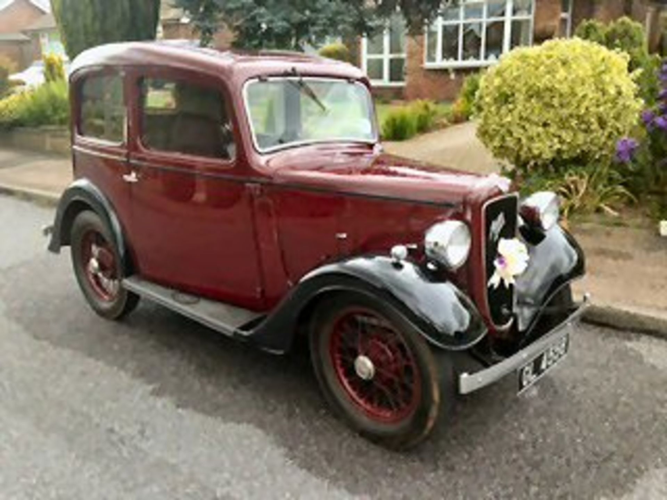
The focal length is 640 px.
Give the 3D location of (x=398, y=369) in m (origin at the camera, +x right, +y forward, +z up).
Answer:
(0.31, 3.04, -0.57)

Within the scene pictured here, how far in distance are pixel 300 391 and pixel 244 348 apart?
2.22 feet

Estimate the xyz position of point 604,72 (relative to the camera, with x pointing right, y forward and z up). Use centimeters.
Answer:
(253, 595, 166)

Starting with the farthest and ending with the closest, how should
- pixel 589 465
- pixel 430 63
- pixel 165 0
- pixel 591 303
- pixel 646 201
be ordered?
pixel 430 63, pixel 165 0, pixel 646 201, pixel 591 303, pixel 589 465

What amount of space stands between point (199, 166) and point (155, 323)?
1.41 m

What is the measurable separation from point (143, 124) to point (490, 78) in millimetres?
3735

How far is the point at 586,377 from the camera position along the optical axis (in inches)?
145

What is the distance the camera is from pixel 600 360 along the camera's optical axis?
12.8ft

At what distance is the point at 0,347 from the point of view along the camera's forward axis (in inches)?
168

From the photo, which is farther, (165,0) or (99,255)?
(165,0)

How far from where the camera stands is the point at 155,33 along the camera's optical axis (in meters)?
10.6

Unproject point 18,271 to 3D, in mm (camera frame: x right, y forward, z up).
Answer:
(-2882, 5844, -193)

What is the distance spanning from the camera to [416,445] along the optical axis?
9.91 feet

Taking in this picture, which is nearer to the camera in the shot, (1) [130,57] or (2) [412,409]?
(2) [412,409]

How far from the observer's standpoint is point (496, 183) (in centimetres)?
309

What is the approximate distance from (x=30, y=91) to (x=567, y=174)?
11765 mm

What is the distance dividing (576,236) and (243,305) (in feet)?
11.2

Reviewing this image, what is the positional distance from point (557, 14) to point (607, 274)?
1321cm

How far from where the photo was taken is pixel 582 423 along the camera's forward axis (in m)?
3.23

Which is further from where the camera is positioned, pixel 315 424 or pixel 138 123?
pixel 138 123

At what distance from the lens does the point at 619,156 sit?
594cm

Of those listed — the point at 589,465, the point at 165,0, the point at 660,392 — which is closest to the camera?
the point at 589,465

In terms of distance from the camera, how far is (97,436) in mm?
3188
